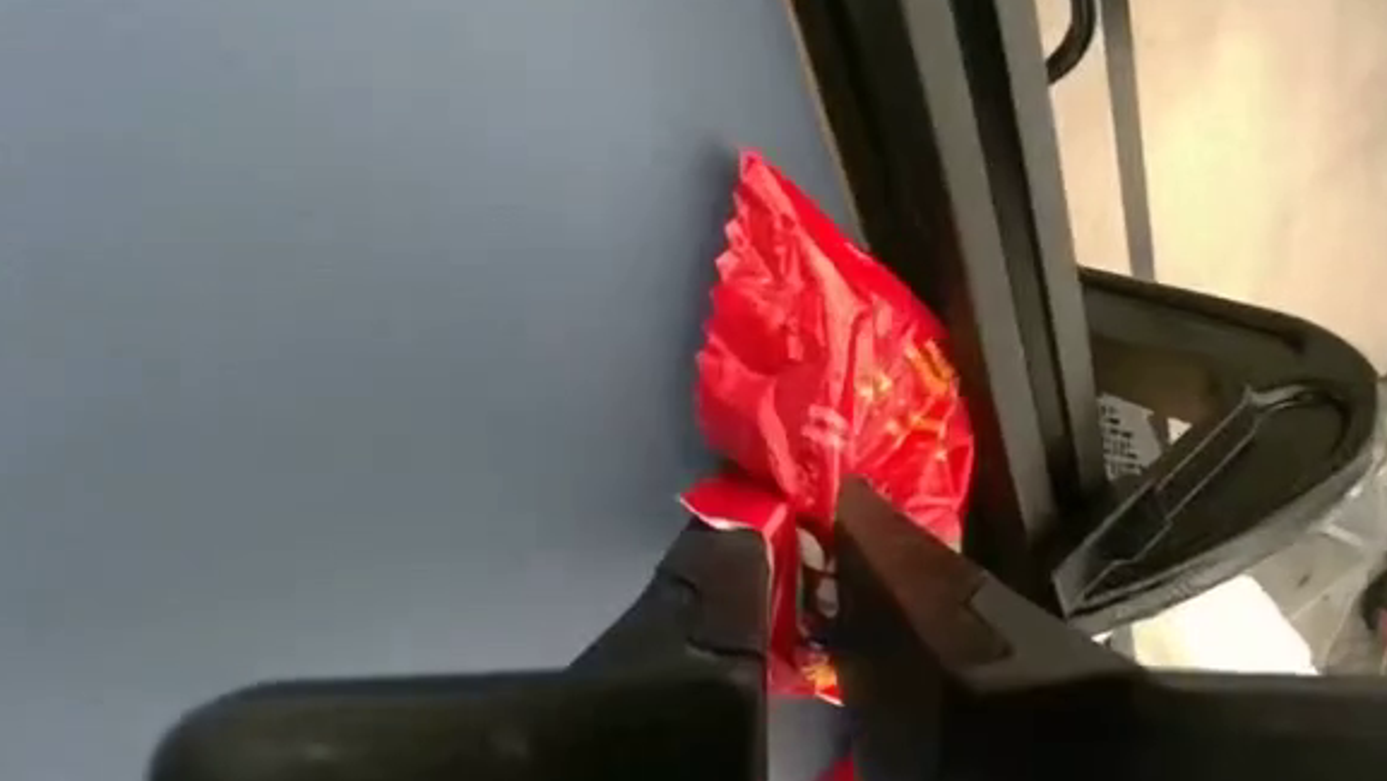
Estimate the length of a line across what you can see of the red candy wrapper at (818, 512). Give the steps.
Actual span ≈ 5.4 cm
Endpoints: (790, 693), (861, 251)
Span in pixels = √((861 − 790)² + (693 − 251)²) = 448 px
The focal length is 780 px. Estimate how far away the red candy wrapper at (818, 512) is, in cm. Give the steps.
Depth = focal length × actual span / span in pixels = 780 × 5.4 / 448 = 9.4 cm
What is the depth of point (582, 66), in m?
0.082
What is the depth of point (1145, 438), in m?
0.143
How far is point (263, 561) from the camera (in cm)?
8.2
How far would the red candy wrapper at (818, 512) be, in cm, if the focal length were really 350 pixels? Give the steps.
Depth = focal length × actual span / span in pixels = 350 × 5.4 / 448 = 4.2 cm
